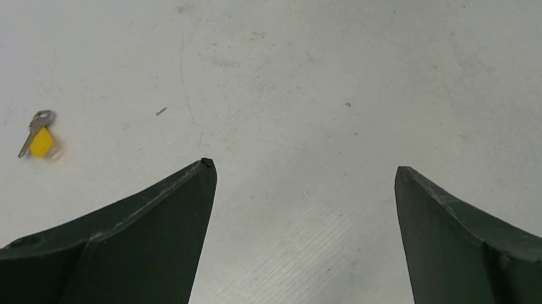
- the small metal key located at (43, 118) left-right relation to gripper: left
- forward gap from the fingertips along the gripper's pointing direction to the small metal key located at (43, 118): 6.6 inches
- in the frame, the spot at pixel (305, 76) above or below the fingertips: above
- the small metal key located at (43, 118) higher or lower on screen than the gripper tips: higher
